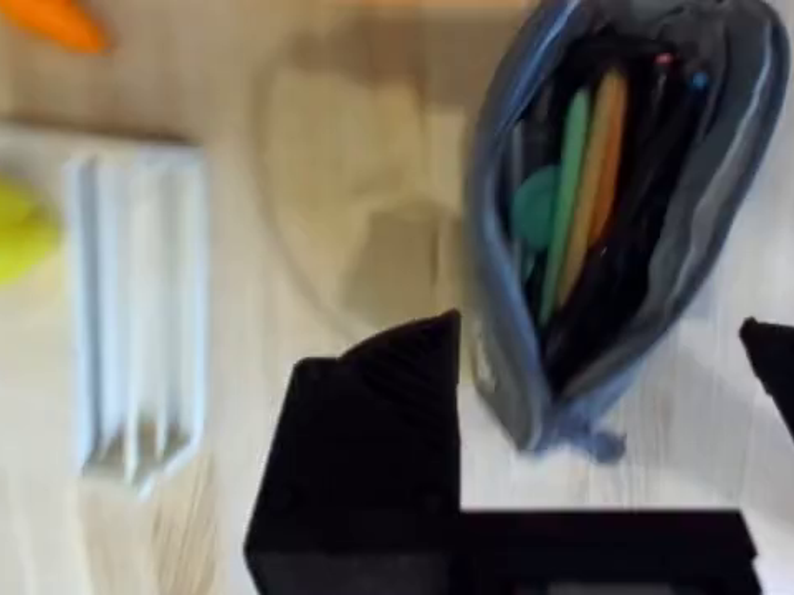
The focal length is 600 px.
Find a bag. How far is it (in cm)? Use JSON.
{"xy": [626, 217], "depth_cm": 27.4}
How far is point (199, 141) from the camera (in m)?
0.32
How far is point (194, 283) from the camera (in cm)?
33.8
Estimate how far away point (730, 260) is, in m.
0.32
